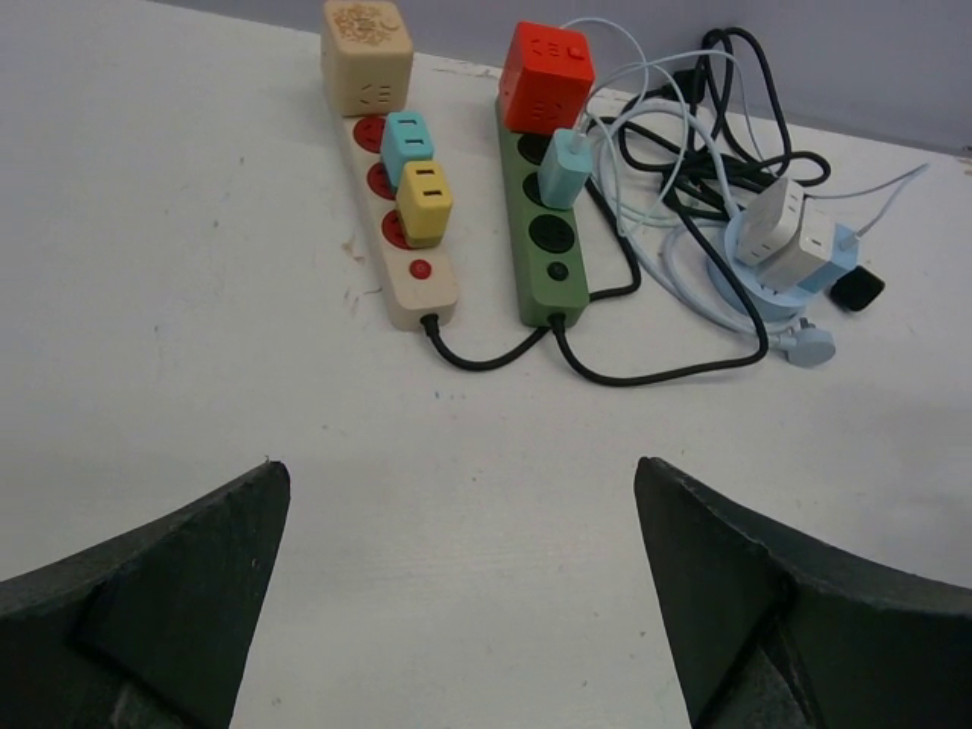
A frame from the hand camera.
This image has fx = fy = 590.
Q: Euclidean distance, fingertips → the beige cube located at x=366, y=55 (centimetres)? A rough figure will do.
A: 36 cm
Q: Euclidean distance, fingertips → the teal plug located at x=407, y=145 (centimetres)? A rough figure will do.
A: 31 cm
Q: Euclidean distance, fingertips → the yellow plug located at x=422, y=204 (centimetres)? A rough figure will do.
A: 27 cm
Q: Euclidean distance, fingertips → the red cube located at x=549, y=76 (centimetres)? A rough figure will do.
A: 39 cm
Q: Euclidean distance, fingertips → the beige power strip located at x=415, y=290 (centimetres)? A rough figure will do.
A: 27 cm
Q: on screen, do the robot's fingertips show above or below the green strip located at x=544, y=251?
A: below
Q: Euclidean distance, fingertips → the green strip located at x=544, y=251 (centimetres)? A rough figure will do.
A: 32 cm
